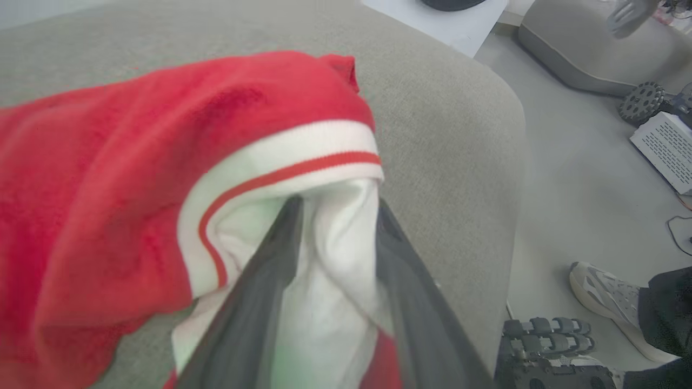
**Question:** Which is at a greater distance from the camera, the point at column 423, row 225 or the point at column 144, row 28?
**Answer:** The point at column 144, row 28

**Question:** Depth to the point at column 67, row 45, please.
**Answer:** 7.2 inches

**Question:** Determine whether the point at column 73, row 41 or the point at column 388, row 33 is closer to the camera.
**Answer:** The point at column 73, row 41

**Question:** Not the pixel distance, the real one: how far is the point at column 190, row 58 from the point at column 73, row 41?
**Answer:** 3.5 inches

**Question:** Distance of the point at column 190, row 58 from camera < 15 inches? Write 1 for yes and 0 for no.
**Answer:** 1

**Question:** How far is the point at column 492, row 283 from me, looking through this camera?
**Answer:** 7.2 inches

